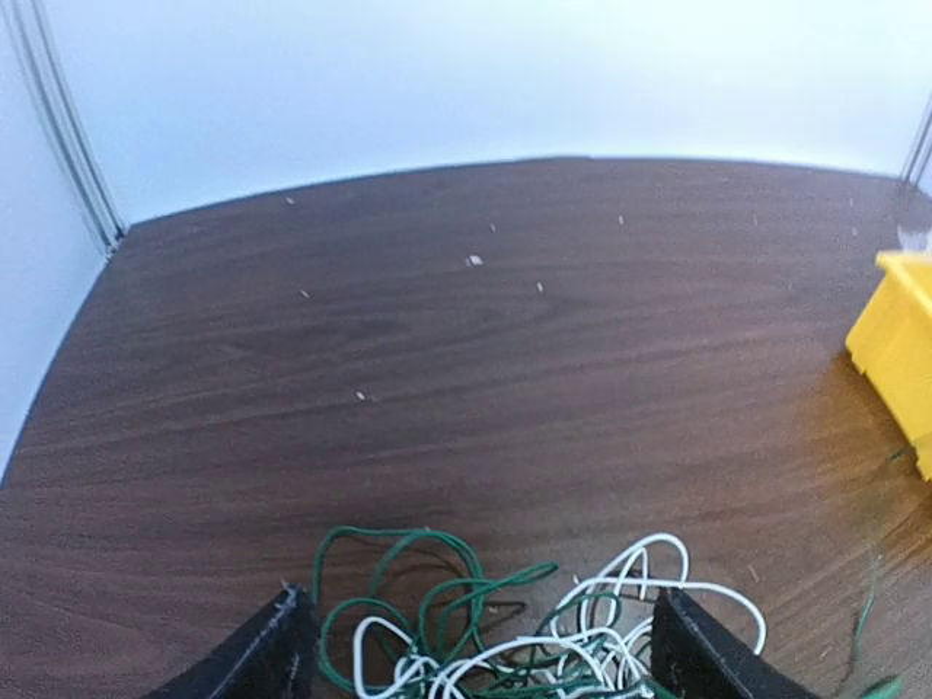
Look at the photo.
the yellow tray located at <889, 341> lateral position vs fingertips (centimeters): 26.5 right
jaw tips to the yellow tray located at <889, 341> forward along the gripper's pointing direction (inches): 6.6
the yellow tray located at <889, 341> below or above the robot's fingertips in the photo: above
